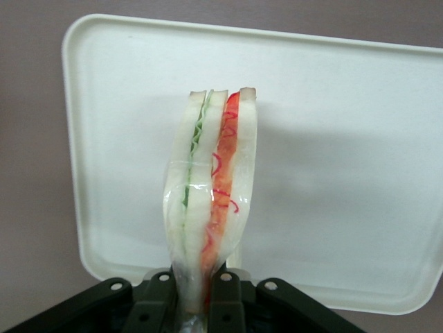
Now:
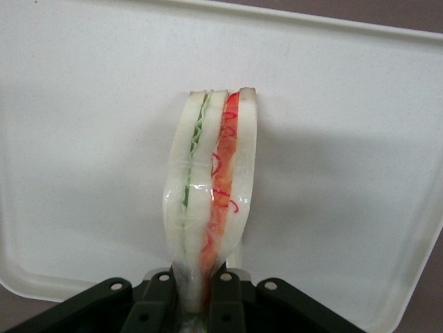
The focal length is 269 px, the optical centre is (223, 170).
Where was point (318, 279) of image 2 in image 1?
[360, 259]
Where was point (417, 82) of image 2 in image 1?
out of view
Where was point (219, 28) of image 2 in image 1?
[281, 51]
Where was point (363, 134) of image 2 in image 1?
[400, 134]
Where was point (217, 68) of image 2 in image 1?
[279, 84]
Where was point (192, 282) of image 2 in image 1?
moved
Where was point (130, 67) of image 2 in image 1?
[205, 86]
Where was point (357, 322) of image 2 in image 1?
[394, 297]
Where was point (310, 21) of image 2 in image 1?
[357, 43]
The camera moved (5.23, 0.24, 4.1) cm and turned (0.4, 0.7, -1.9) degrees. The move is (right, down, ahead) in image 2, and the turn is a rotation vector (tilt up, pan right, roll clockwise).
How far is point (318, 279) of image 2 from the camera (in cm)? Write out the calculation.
In image 1: (360, 259)
Lens distortion: small
Corrected for the turn = (360, 259) rotated by (-0.4, -0.7, 1.9) degrees = (353, 265)
Shift in x = 353 − 318 = 35 px
Pixels from centre = 353 − 223 = 130 px
Depth = (focal length × move right − pixels from centre × move ahead) ÷ shift = (269 × 5.23 − 130 × 4.1) ÷ 35 = (1406.87 − 533) ÷ 35 = 873.87 ÷ 35 = 25.0 cm
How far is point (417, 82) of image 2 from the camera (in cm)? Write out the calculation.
In image 1: out of view, so can't triangulate
Estimated depth ≈ 19.1 cm
